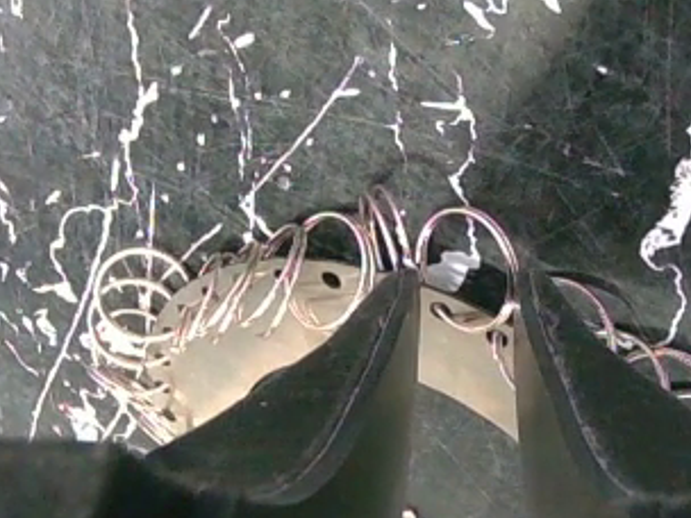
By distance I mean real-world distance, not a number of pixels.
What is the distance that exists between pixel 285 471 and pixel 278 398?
21 mm

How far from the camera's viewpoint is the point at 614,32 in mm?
124

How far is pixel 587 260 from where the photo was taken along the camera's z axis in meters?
0.151

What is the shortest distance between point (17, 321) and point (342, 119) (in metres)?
0.141

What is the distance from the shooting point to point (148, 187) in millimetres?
199

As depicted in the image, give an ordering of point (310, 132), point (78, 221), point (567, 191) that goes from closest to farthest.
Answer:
point (567, 191), point (310, 132), point (78, 221)

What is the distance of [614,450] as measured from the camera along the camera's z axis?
0.074 metres

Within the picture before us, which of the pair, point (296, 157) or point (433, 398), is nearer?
point (296, 157)

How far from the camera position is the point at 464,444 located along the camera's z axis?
19.8 centimetres

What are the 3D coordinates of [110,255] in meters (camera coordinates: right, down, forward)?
(-0.055, -0.001, 0.221)

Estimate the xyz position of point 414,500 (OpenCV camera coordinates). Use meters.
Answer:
(0.017, 0.058, 0.220)

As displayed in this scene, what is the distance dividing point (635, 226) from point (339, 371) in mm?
66

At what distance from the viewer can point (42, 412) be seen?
0.945 feet

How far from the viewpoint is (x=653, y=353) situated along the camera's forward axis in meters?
0.155

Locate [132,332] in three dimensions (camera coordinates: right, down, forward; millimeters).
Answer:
(-51, 18, 232)

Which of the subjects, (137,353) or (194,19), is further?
(137,353)

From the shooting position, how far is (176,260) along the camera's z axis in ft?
0.685

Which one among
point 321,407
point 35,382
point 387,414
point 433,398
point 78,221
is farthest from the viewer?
point 35,382

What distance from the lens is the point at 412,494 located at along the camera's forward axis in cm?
21.9

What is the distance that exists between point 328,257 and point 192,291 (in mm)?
36

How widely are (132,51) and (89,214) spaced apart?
52 millimetres

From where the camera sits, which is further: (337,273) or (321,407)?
(337,273)

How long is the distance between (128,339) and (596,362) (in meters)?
0.158
